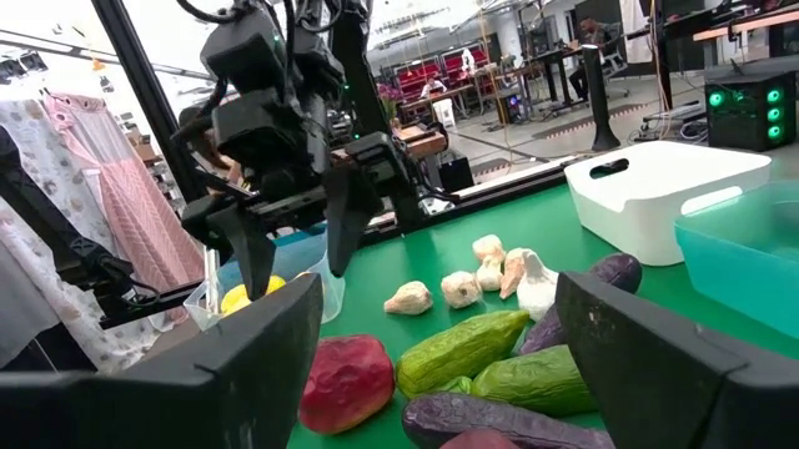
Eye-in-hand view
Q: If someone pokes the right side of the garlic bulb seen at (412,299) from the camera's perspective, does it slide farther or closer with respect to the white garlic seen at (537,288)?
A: Farther
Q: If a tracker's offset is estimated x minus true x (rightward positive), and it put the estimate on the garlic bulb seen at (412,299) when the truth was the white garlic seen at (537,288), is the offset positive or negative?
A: Negative
